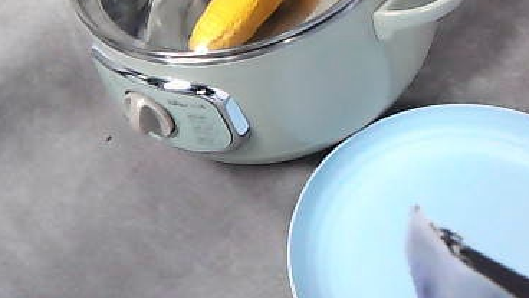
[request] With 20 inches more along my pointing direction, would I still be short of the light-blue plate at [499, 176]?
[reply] nope
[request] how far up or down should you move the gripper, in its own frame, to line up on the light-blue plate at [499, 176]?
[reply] down by 4.4 inches
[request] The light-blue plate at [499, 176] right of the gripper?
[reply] yep
